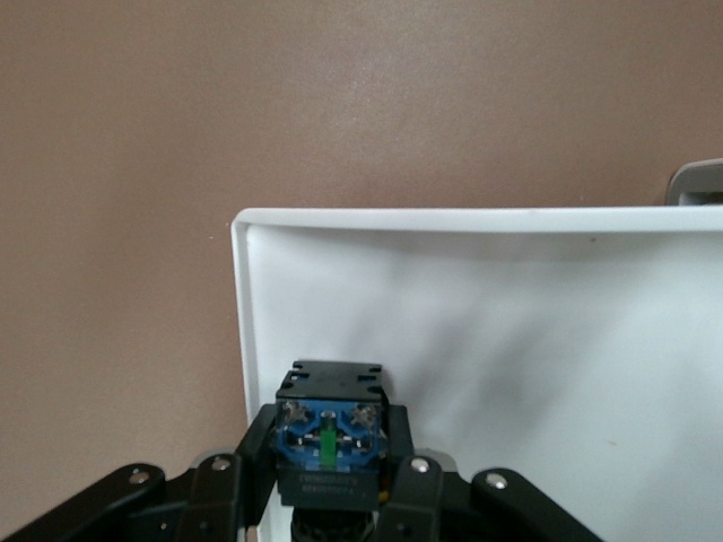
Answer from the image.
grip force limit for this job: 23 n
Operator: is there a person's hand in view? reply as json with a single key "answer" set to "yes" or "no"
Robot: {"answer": "no"}
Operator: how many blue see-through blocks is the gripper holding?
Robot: just one
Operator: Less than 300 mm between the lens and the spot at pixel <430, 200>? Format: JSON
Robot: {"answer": true}
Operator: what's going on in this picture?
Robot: a black gripper is holding a small blue and black part with a bit of green inside, over the edge of a white tray on a brown surface.
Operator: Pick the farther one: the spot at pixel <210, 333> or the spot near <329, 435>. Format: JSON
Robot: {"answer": "spot at pixel <210, 333>"}
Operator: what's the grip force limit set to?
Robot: 23 n
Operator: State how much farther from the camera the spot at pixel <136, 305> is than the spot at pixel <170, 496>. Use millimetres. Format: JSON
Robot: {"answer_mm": 143}
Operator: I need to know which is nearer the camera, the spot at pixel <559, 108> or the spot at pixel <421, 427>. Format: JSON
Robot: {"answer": "spot at pixel <421, 427>"}
